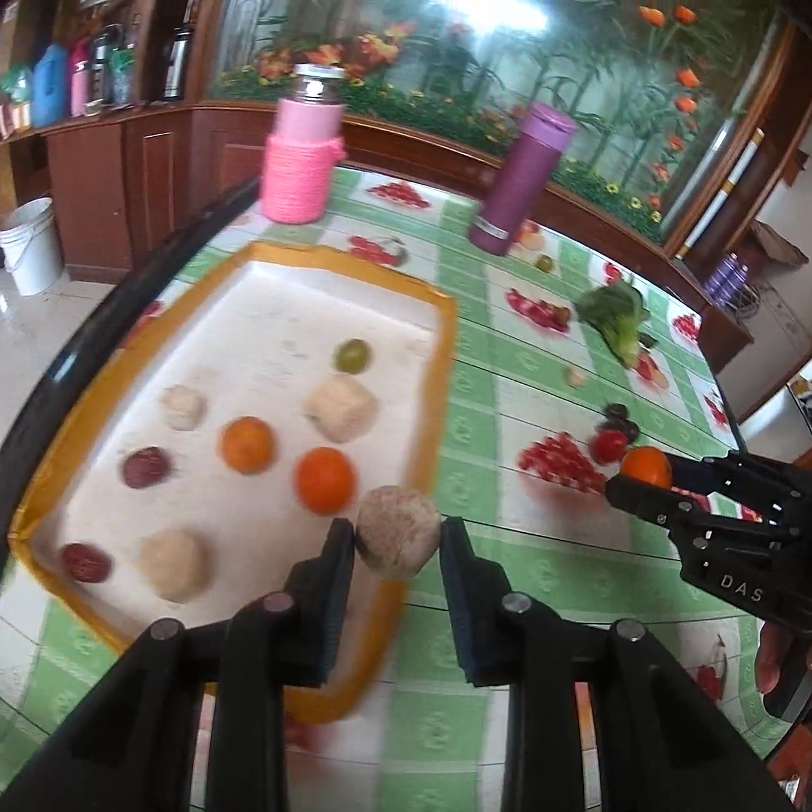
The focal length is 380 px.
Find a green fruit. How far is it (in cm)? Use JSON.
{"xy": [353, 356], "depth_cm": 25.9}
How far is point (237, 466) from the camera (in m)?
0.196
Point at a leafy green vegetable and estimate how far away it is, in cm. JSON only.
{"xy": [613, 308], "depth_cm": 39.6}
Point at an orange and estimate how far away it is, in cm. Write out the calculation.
Pixel: (325, 475)
Opposite edges: (325, 446), (325, 514)
Size in the image = 514 - 446 = 68 px
Physical size ≈ 3.6 cm
Depth = focal length · physical size / size in the image = 380 · 3.6 / 68 = 20.1 cm
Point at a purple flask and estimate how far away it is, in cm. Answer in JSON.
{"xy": [548, 130], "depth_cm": 31.3}
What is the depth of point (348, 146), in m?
0.946
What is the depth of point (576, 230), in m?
1.092
